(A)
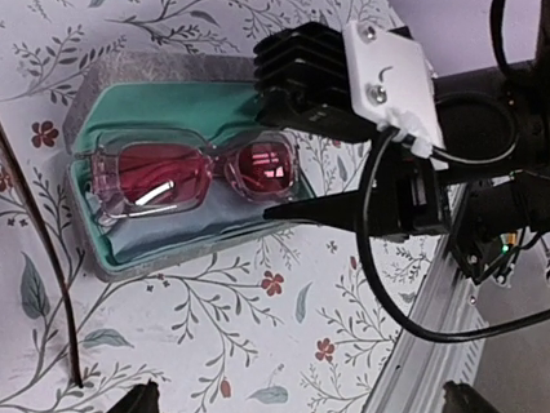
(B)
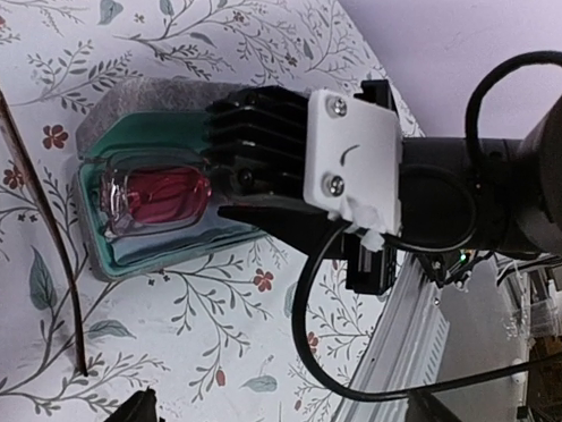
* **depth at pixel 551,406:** 2763 mm.
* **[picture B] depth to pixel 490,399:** 511 mm.
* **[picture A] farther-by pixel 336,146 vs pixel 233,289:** 114 mm.
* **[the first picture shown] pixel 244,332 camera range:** 260 mm.
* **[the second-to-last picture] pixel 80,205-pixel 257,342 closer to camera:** Pixel 80,205.
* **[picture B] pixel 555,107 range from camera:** 87 mm.
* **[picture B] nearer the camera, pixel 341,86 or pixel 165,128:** Pixel 165,128.
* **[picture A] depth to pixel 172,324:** 232 mm.
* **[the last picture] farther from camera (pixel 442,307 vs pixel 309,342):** Pixel 442,307.
